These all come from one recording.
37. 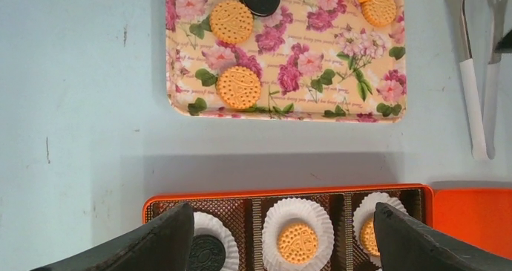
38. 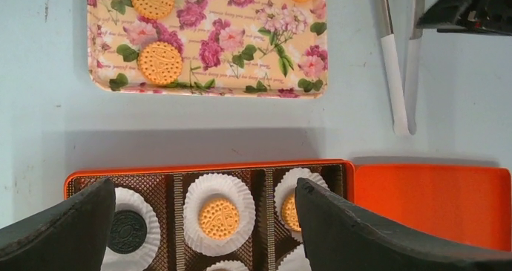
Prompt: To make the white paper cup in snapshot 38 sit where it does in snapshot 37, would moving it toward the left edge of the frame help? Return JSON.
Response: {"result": "no"}

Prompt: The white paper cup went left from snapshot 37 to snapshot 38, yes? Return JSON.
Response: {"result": "yes"}

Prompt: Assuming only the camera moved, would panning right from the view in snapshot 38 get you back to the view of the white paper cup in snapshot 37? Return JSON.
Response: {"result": "no"}

